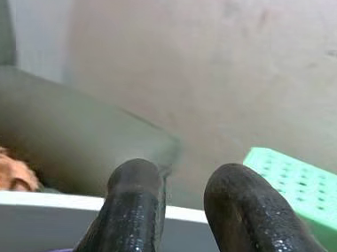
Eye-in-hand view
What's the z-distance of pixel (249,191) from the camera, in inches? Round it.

3

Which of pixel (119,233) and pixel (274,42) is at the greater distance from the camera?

pixel (274,42)

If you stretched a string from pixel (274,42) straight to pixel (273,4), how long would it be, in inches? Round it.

4

